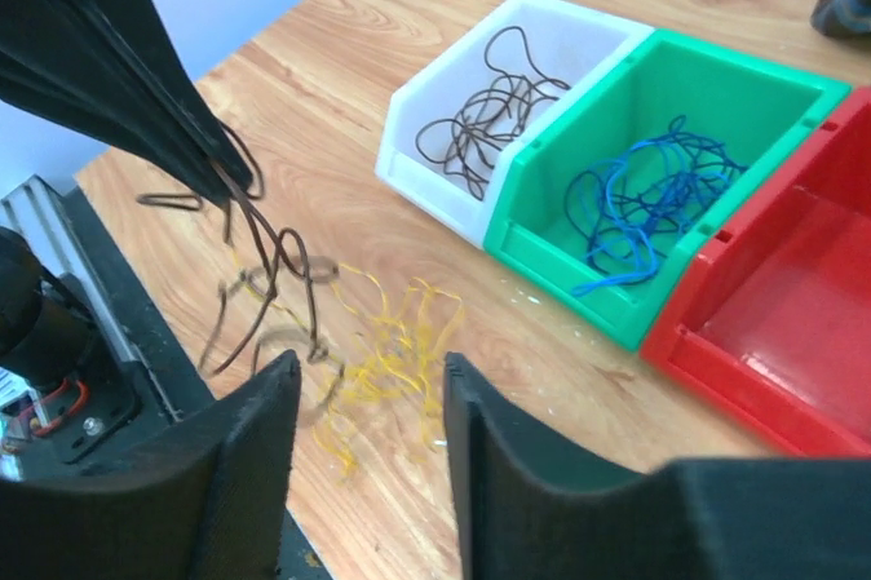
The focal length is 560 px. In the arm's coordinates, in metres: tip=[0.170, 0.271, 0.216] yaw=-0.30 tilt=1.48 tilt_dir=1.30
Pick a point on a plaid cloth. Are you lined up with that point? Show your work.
Plaid cloth: at (858, 13)
Going straight down, the gripper lands at: (493, 529)
Gap right in the image: about 0.289 m
Gap up in the image: about 0.302 m
Image right, in the arm's axes = (cos(yaw), sin(yaw)) = (cos(-0.30), sin(-0.30)) = (0.955, -0.296)
Image up, in the arm's axes = (-sin(yaw), cos(yaw)) = (0.296, 0.955)
Move = gap right * image right + gap up * image up = 0.289 * (0.955, -0.296) + 0.302 * (0.296, 0.955) = (0.365, 0.203) m
New position = tip + move = (0.170, 0.271) + (0.365, 0.203) = (0.535, 0.474) m
Length of the move = sqrt(0.365^2 + 0.203^2) = 0.418 m
Lined up (within 0.02 m)? 0.418 >= 0.02, so no
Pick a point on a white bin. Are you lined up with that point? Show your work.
White bin: at (580, 39)
Going straight down, the gripper lands at: (493, 529)
Gap right in the image: about 0.110 m
Gap up in the image: about 0.322 m
Image right, in the arm's axes = (cos(yaw), sin(yaw)) = (cos(-0.30), sin(-0.30)) = (0.955, -0.296)
Image up, in the arm's axes = (-sin(yaw), cos(yaw)) = (0.296, 0.955)
Move = gap right * image right + gap up * image up = 0.110 * (0.955, -0.296) + 0.322 * (0.296, 0.955) = (0.200, 0.275) m
New position = tip + move = (0.170, 0.271) + (0.200, 0.275) = (0.370, 0.546) m
Length of the move = sqrt(0.200^2 + 0.275^2) = 0.340 m
Lined up (within 0.02 m)? 0.340 >= 0.02, so no
